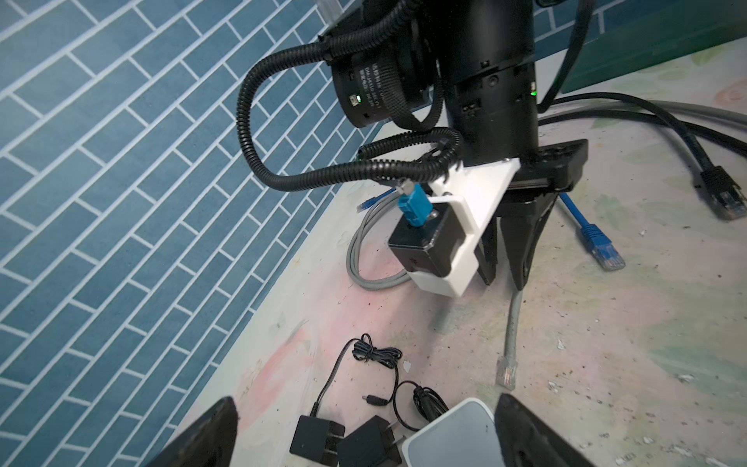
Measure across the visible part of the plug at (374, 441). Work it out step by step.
Physical size ≈ 5.4 cm
Edges: (339, 441), (398, 441)
Size in pixels = 398 - 339 = 59 px
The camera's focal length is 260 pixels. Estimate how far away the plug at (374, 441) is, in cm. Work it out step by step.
Depth = focal length · physical size / size in pixels = 260 · 5.4 / 59 = 23.8 cm
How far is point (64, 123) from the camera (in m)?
0.396
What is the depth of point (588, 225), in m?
0.236
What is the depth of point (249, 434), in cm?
36.8
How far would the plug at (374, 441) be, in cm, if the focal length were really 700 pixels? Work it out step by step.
Depth = focal length · physical size / size in pixels = 700 · 5.4 / 59 = 64.1 cm
